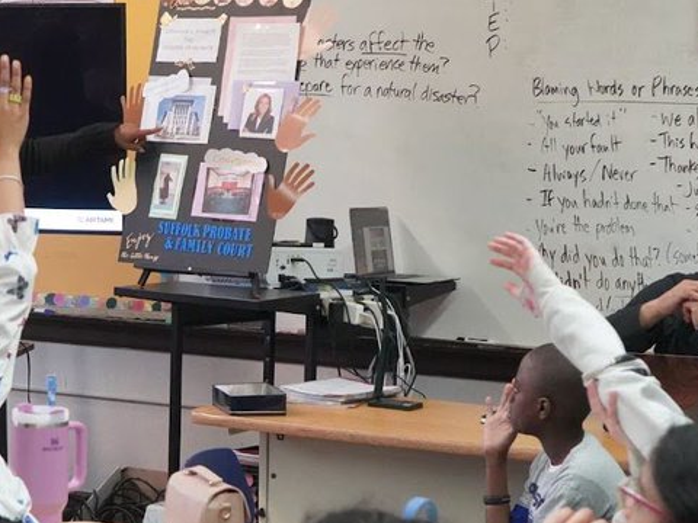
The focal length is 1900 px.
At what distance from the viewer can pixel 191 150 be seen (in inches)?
217

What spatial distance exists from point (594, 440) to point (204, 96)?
249 centimetres

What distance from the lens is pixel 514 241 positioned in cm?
273

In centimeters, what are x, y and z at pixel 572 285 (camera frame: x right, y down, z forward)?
(64, 7, 555)

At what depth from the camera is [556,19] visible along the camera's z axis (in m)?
5.55

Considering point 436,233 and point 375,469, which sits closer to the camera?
point 375,469

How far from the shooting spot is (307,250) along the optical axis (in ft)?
18.8

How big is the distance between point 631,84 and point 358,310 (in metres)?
1.06

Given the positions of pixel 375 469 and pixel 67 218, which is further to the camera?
pixel 67 218

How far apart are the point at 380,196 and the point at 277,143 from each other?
19.7 inches

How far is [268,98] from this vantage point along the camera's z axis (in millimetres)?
5459

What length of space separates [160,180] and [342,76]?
0.68 metres

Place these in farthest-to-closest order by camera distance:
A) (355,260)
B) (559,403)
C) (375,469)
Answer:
(355,260), (375,469), (559,403)

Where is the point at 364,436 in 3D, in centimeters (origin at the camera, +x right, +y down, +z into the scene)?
(4, 41, 451)

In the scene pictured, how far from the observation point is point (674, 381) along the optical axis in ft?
14.1

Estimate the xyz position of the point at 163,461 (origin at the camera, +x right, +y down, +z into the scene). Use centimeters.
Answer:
(-61, 66, 621)

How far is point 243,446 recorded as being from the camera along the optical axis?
19.1 feet

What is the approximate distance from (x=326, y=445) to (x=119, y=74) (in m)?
1.47

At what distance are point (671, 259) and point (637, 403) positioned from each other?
2.98m

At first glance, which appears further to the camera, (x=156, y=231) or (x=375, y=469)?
(x=156, y=231)

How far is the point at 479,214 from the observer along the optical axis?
568cm

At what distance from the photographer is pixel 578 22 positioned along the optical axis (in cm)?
553

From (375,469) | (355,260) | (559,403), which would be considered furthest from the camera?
(355,260)
